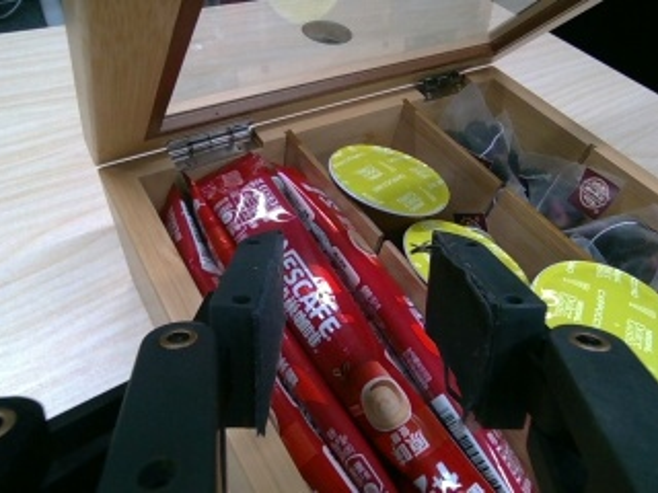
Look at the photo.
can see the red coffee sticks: Yes.
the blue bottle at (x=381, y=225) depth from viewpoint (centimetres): Not in this picture.
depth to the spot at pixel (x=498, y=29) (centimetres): 23.4
